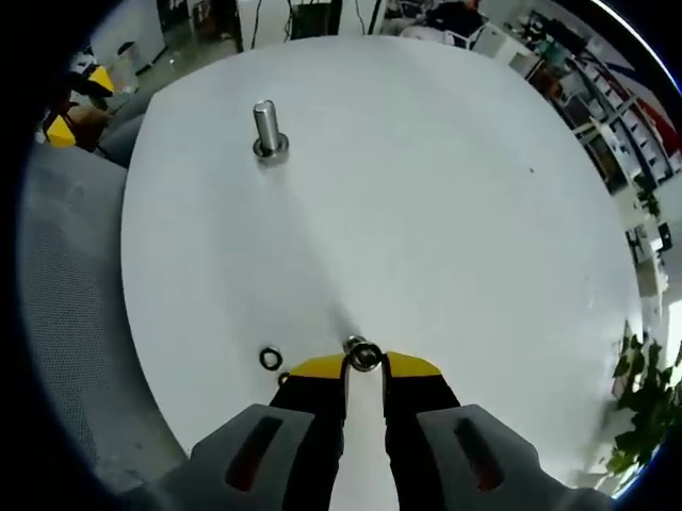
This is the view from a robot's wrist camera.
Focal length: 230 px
Prompt: please estimate depth for point column 411, row 176
I need it in mm. Answer in JSON.
Response: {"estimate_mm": 223}

Prompt: Need to know the nearer one: point column 493, row 274 or point column 294, row 91. Answer in JSON.
Response: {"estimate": "point column 493, row 274"}

Prompt: What is the depth value of point column 438, row 169? I need it in mm. Answer in JSON.
Response: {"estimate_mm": 232}

Prompt: depth check: point column 324, row 261 beyond point column 296, row 102? Answer in JSON.
Response: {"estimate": false}

Prompt: Quick one: depth of point column 222, row 175? I need it in mm. Answer in JSON.
Response: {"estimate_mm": 195}

Prompt: Not the pixel distance, the real one: how far is point column 411, row 176 from point column 438, row 169? I need it in mm. Answer in JSON.
Response: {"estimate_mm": 39}

Prompt: Distance of point column 294, row 91 relative to point column 222, row 175? I need it in mm. Answer in JSON.
Response: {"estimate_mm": 165}

